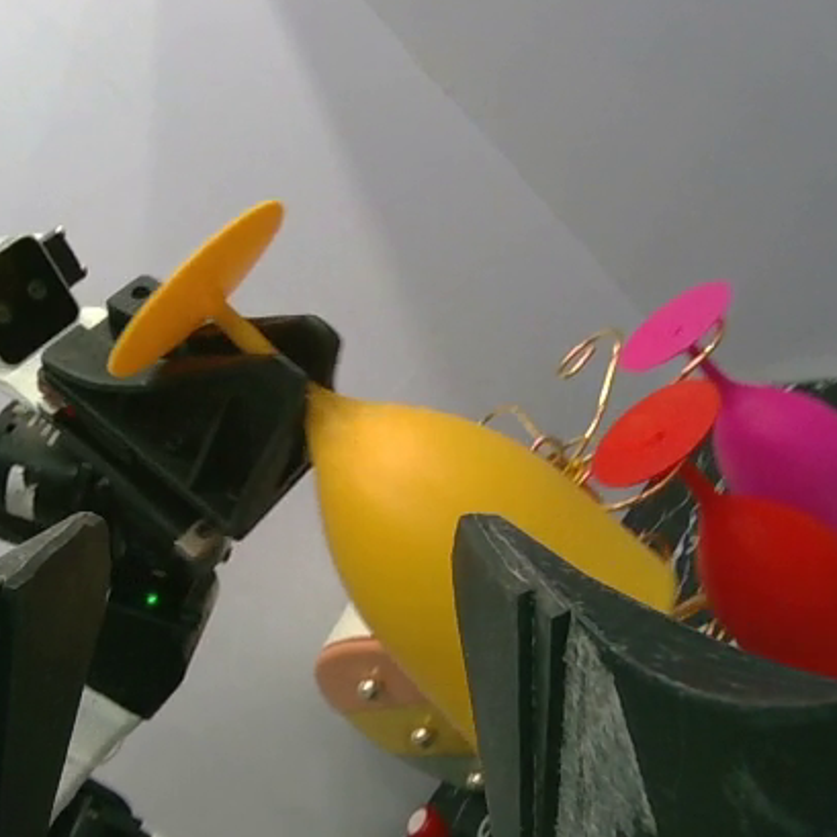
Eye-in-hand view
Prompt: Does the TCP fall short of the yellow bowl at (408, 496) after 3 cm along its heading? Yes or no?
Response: yes

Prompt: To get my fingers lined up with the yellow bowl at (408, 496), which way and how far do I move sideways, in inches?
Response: 1.3 in to the right, more or less.

